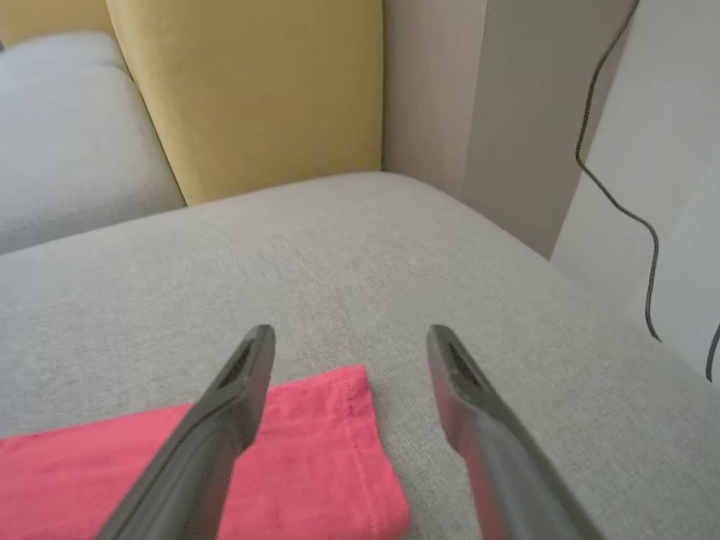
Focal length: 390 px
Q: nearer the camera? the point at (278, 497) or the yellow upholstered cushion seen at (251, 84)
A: the point at (278, 497)
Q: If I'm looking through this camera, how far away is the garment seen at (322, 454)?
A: 0.183 metres
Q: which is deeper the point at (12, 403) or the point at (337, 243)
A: the point at (337, 243)
